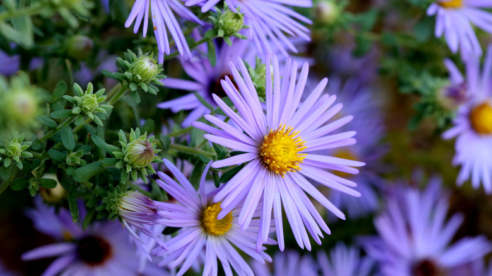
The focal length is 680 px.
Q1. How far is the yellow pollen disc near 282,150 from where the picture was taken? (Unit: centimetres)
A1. 12.0 centimetres

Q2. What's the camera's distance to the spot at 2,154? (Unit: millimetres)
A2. 110 millimetres

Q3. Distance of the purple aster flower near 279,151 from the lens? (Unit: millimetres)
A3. 119 millimetres

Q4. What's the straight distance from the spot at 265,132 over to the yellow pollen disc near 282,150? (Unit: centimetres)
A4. 0.5 centimetres

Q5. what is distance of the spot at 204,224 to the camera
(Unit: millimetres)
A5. 123 millimetres

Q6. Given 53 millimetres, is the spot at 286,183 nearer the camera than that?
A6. no

